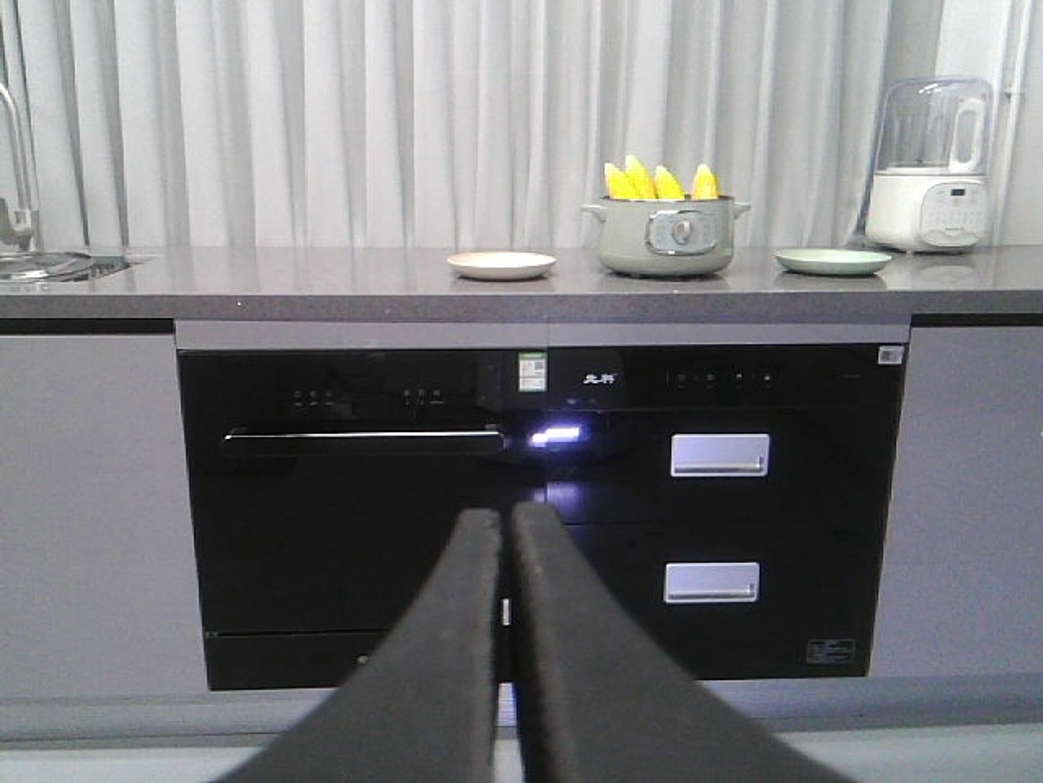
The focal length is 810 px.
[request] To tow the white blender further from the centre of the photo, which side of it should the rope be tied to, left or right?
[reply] right
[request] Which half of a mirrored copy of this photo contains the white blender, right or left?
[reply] left
